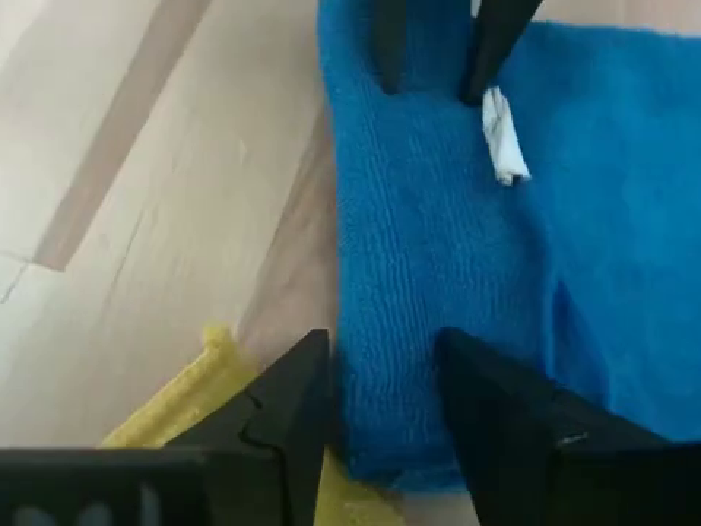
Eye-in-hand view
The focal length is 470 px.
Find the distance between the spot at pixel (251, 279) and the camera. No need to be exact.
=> Roughly 101 mm.
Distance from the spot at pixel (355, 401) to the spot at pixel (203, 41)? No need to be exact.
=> Best guess: 96 mm.
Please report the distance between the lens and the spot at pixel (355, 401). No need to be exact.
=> That's 92 mm.
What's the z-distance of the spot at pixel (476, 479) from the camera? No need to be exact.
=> Its depth is about 85 mm.
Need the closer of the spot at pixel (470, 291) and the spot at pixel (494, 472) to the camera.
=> Should be the spot at pixel (494, 472).
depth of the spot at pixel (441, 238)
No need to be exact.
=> I'd estimate 107 mm.
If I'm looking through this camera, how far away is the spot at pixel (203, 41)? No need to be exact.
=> 120 mm or so.
